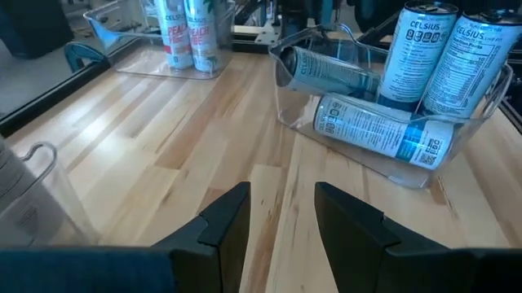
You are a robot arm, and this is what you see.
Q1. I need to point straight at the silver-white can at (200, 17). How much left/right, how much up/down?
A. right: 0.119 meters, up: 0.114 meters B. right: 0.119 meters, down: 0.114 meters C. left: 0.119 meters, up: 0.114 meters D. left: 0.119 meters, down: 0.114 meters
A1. C. left: 0.119 meters, up: 0.114 meters

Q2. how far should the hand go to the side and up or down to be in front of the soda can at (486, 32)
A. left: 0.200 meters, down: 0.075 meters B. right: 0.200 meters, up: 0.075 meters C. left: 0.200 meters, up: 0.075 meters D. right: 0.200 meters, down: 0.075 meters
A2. B. right: 0.200 meters, up: 0.075 meters

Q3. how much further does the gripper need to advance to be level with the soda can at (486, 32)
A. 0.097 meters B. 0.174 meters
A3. B. 0.174 meters

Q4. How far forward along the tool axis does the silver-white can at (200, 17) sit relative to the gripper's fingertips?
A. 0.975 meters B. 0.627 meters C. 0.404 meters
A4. C. 0.404 meters

